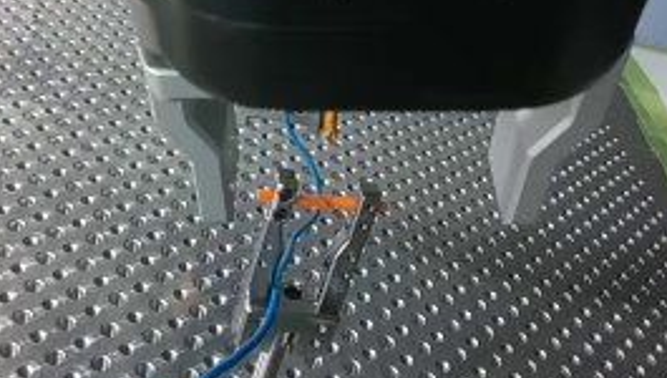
Query: Not the pixel distance, the real one: how far is point (212, 328) from point (434, 293)? Answer in a sentence.
Result: Point (434, 293) lies at a distance from point (212, 328) of about 5.3 inches.
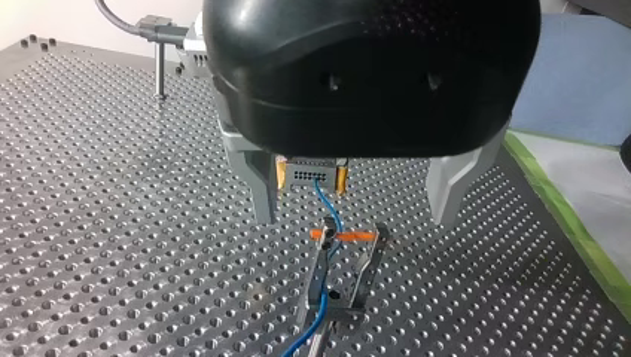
Query: Not the pixel distance, the real one: how far is point (109, 240) from point (585, 216)? Answer in a sentence.
Result: Point (585, 216) lies at a distance from point (109, 240) of about 23.4 inches.
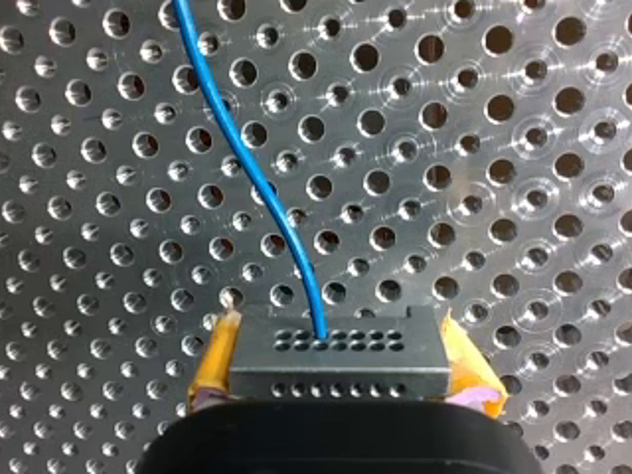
Query: Not the pixel distance, the real one: how far is point (50, 180) from point (465, 164)? Answer in a sentence.
Result: Point (465, 164) lies at a distance from point (50, 180) of about 5.9 inches.
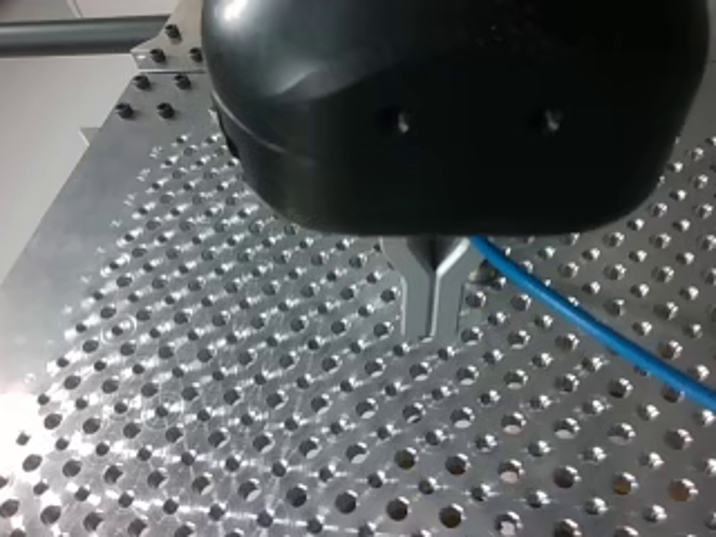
Query: Not the pixel distance, the real one: how far is point (636, 419) from point (124, 383)? Answer in a sentence.
Result: Point (124, 383) lies at a distance from point (636, 419) of about 8.7 inches.
